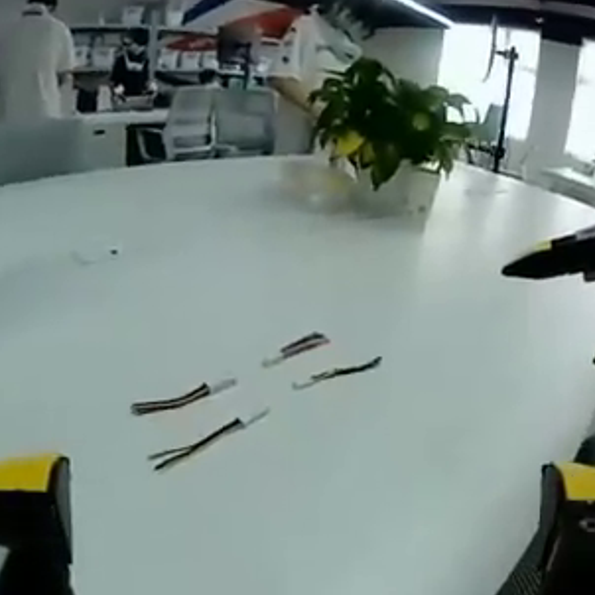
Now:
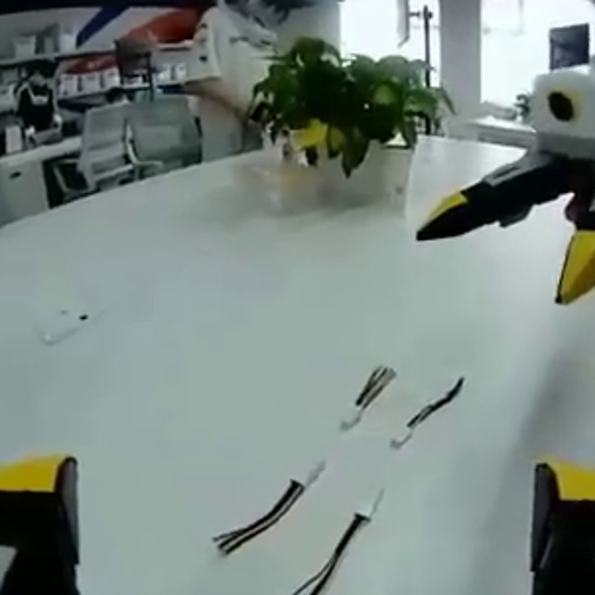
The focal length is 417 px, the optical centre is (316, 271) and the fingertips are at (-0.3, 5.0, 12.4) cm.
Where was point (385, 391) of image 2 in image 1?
[312, 350]
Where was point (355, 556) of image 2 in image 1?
[222, 446]
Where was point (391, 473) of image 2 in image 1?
[281, 403]
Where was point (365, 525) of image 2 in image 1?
[240, 428]
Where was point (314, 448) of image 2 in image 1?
[234, 370]
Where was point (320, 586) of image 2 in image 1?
[183, 455]
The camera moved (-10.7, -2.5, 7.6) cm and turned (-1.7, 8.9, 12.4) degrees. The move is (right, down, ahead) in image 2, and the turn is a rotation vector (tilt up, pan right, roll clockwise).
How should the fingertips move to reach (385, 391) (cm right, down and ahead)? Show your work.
Same point in image 1: (312, 350)
Lens distortion: small
Without the rotation = (312, 350) rotated by (1.7, -8.9, -12.4) degrees = (263, 344)
Parallax in x = 263 - 385 = -122 px
Pixels from centre = 263 - 316 = -53 px
Depth = (focal length · move right - pixels from centre · move ahead) / parallax = (417 · (-10.7) - (-53) · 7.6) / (-122) = (-4461.9 - (-402.8)) / (-122) = -4059.1 / (-122) = 33.3 cm
Right of the camera ≈ 5.7 cm
Down from the camera ≈ 10.0 cm
From the fingertips = (right, down, depth) - fingertips = (5.7, 10.0, 33.3) - (-0.3, 5.0, 12.4) = (6.0, 5.0, 20.9) cm
Between the fingers? no
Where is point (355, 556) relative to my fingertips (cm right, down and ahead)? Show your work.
Same point in image 1: (222, 446)
Lens distortion: too large to triangulate
Depth ≈ 19.4 cm
Right of the camera ≈ 2.2 cm
Down from the camera ≈ 16.1 cm
From the fingertips = (right, down, depth) - fingertips = (2.2, 16.1, 19.4) - (-0.3, 5.0, 12.4) = (2.5, 11.1, 7.0) cm
Between the fingers? no
